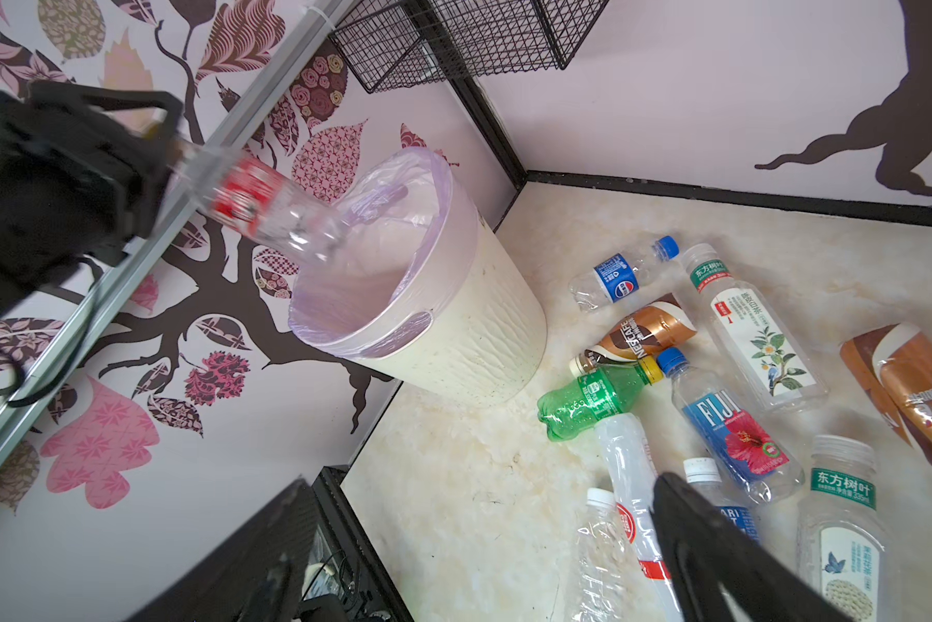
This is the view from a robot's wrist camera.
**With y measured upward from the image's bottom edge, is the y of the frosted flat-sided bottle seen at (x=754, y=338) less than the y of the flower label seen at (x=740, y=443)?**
no

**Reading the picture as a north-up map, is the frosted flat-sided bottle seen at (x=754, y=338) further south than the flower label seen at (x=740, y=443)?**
no

